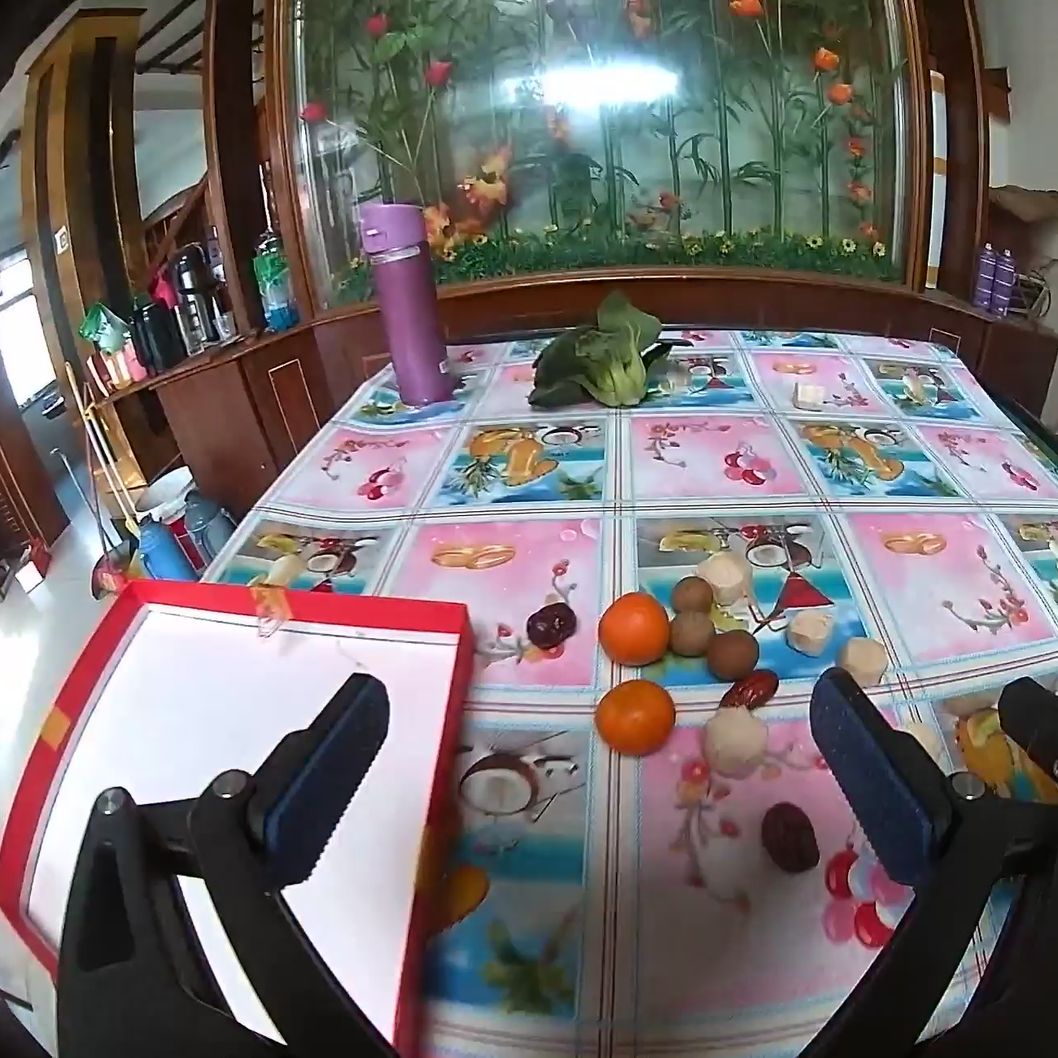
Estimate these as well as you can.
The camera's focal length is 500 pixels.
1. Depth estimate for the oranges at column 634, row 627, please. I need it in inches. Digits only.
8.6
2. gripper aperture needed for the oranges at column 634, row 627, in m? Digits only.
0.034
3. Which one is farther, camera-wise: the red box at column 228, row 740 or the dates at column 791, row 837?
red box
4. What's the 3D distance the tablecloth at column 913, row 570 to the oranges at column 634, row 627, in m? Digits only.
0.188
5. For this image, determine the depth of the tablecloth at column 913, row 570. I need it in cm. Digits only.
26.7
